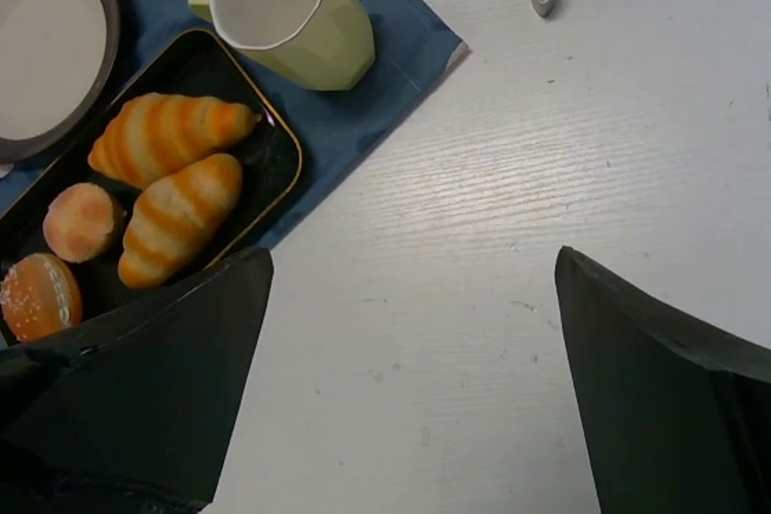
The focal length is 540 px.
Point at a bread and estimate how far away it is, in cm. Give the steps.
Location: (159, 133)
Edge pixels: (150, 93), (185, 166)
Apparent size = sqrt((185 - 150)^2 + (166 - 93)^2) = 81 px
Actual size ≈ 6.8 cm
Distance from the camera = focal length * actual size / apparent size = 540 * 6.8 / 81 = 45.3 cm
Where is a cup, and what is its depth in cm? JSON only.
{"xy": [278, 2], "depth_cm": 36.8}
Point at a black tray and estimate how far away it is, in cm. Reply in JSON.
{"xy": [195, 67], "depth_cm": 47.5}
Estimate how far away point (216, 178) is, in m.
0.42
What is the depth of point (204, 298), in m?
0.11
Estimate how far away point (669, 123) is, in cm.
36.4
